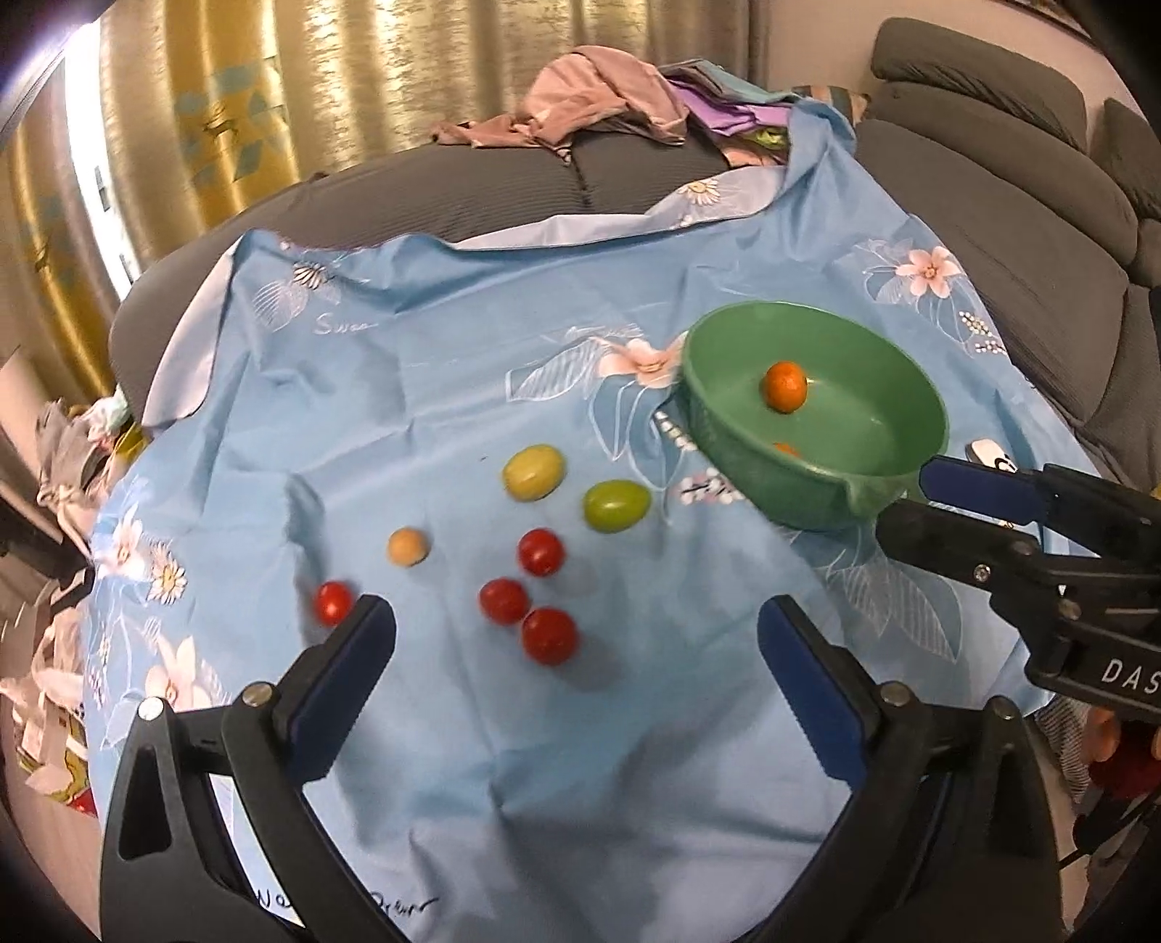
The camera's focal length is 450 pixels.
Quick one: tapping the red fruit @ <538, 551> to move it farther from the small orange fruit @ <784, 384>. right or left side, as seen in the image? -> right
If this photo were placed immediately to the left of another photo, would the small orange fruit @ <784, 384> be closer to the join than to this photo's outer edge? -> yes
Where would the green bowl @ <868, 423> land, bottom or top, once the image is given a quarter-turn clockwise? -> bottom
